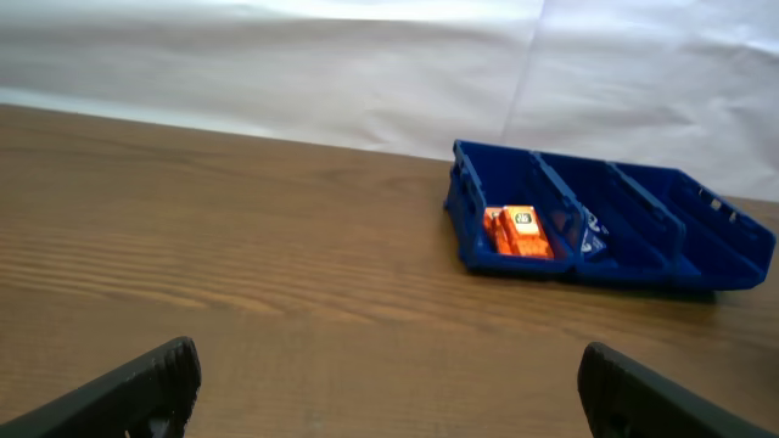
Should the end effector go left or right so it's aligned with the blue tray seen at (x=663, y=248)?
right
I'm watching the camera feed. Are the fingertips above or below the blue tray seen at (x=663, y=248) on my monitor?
below
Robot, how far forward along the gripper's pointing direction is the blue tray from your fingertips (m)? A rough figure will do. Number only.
0.28
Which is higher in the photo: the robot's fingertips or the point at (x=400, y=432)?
the robot's fingertips
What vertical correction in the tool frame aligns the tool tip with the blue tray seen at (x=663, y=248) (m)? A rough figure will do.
down: 0.12
